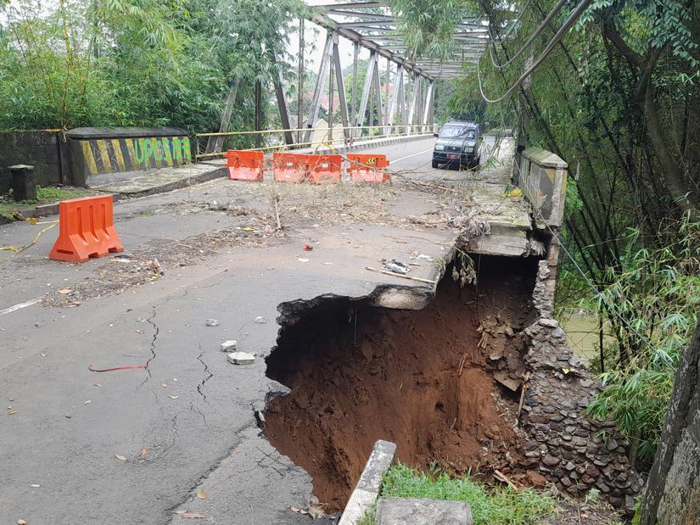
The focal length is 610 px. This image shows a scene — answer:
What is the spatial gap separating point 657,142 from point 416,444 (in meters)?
5.58

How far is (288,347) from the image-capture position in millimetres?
6797

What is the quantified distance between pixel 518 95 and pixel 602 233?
3.40m

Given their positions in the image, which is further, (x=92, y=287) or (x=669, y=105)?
(x=669, y=105)

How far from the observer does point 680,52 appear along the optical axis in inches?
283

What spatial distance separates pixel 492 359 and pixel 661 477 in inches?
181

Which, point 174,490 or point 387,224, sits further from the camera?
point 387,224

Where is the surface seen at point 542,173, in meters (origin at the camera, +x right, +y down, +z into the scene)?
(3.04, -1.40, 9.43)

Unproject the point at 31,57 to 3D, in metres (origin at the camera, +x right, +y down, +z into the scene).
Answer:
(-6.64, -4.30, 13.16)

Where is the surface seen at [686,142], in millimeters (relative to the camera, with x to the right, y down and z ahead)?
(4808, -1725, 8452)

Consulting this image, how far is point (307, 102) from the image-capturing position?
120ft

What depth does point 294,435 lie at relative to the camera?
5.62 metres

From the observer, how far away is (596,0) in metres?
7.62

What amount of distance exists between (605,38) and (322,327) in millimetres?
6155

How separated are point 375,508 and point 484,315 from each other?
606 cm

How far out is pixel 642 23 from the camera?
28.1 feet

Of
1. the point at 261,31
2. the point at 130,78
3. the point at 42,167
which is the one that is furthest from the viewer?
the point at 261,31

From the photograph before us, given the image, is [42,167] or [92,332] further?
[42,167]

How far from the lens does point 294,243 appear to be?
30.6 feet

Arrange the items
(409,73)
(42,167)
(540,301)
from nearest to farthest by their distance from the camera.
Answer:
(540,301), (42,167), (409,73)

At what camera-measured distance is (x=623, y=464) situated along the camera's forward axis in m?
5.45

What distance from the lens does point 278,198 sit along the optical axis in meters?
12.9

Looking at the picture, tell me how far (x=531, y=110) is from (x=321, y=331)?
25.5 ft
